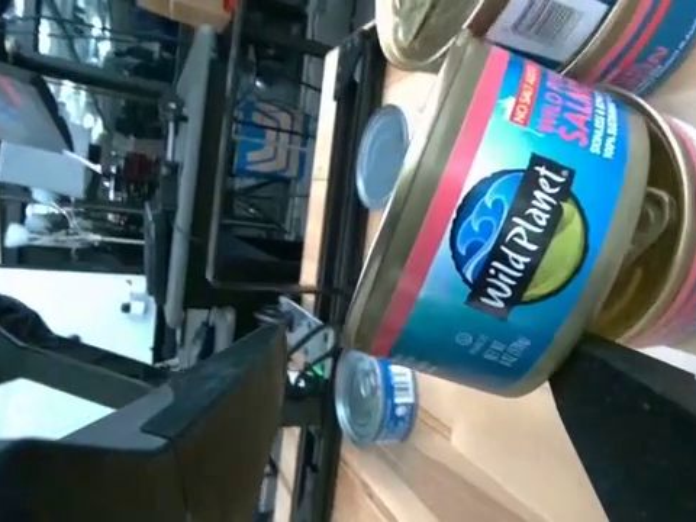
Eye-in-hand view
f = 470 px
Checking the spot at pixel column 456, row 467 against the spot at pixel column 206, row 41, the farther from the camera turns out to be the spot at pixel column 206, row 41.
The estimated depth of the spot at pixel column 210, row 329 from the camera is 814 mm.
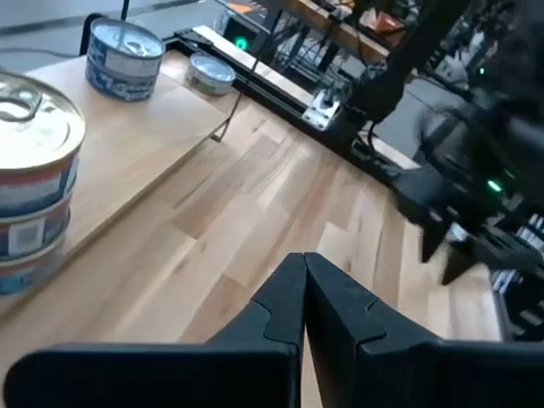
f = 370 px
Checking the spot at pixel column 370, row 277 against the spot at pixel column 374, row 345, the farther from the camera turns out to be the spot at pixel column 370, row 277.
The estimated depth of the spot at pixel column 375, row 57 from the camera is 1530 mm.
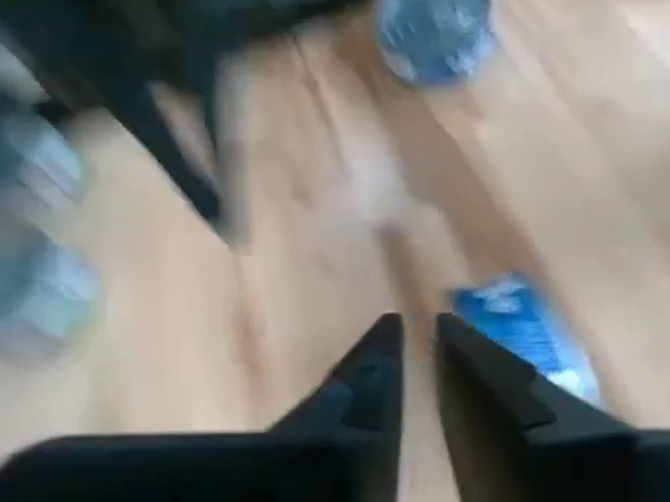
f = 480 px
Checking the spot at pixel column 61, row 127 against the spot at pixel column 58, row 354, the farther from the camera turns out to be the spot at pixel column 61, row 127.
The estimated depth of the spot at pixel column 424, row 311 from the camera is 271 mm.
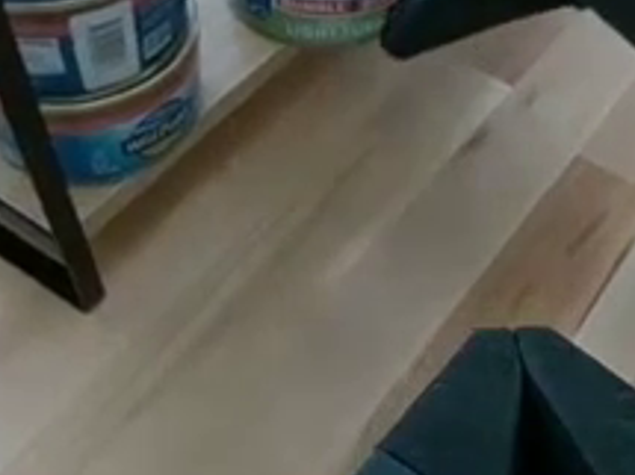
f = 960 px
Checking the spot at pixel column 352, row 101 against the spot at pixel column 276, row 441, the farther from the camera turns out to be the spot at pixel column 352, row 101.
The estimated depth of the spot at pixel column 370, row 237 from the camera is 393 mm.
